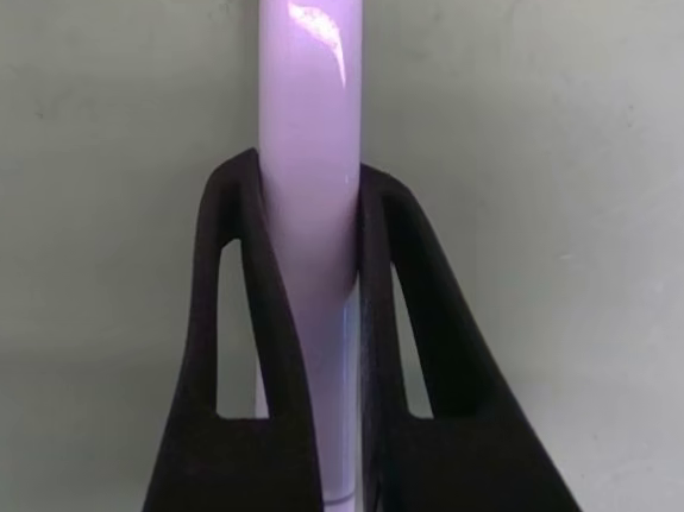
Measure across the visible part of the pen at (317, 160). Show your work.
Real size ≈ 1.9 cm
Opposite edges: (259, 160), (359, 161)
Size in pixels = sqrt((359 - 259)^2 + (161 - 160)^2) = 100 px
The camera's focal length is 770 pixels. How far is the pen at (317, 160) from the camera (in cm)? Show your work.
Depth = focal length * real size / size in pixels = 770 * 1.9 / 100 = 14.6 cm
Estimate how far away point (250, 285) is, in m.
0.128
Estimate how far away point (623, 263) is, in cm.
13.0
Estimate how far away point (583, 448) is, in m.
0.134
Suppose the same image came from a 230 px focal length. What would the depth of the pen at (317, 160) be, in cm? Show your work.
Depth = focal length * real size / size in pixels = 230 * 1.9 / 100 = 4.4 cm
